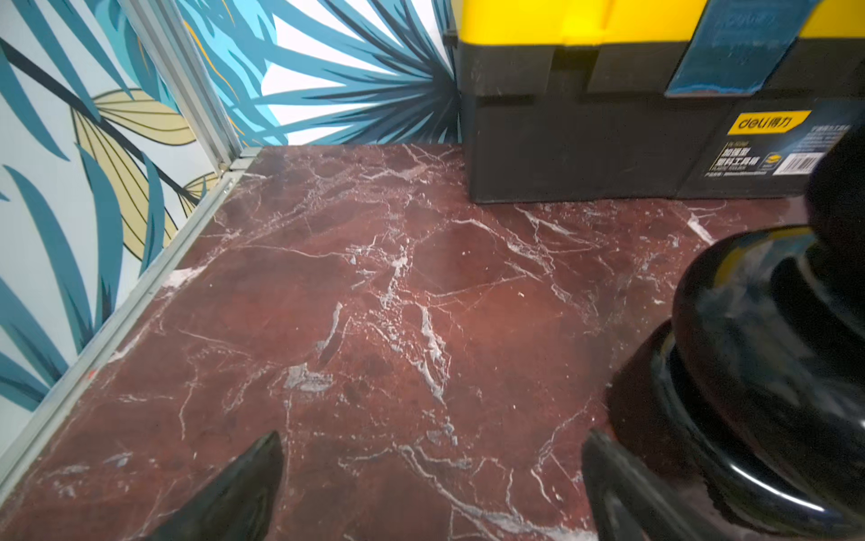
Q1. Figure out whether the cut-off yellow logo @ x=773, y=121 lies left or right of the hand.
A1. right

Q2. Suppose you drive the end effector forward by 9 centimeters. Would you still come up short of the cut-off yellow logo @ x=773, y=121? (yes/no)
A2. yes

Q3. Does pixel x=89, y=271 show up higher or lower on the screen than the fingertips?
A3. higher

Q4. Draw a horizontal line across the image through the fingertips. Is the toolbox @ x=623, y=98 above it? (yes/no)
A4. yes

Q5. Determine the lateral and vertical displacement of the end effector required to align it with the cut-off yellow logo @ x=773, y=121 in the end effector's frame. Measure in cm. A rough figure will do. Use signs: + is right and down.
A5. (27, -8)

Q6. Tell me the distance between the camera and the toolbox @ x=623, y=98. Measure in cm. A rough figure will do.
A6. 22

